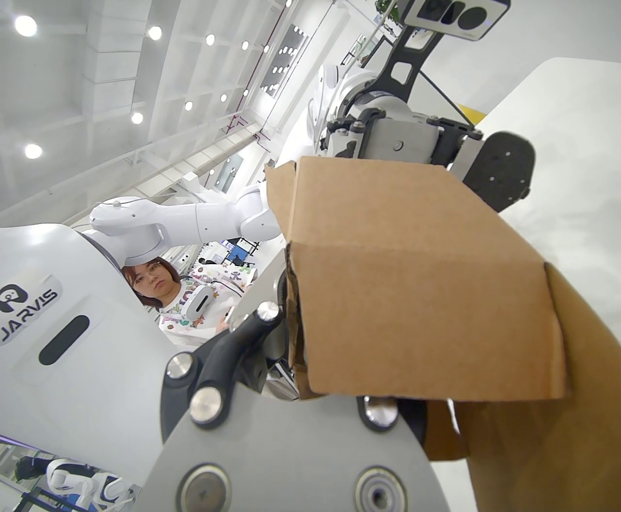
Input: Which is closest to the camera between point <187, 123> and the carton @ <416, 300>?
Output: The carton @ <416, 300>.
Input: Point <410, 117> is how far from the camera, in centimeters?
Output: Approximately 18.5 cm.
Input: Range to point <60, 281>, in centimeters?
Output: Approximately 28.1 cm.
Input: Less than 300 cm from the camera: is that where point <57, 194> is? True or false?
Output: False.
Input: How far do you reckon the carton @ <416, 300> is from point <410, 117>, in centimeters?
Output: Approximately 17.8 cm.
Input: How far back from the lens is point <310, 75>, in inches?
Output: Approximately 211.9 in.
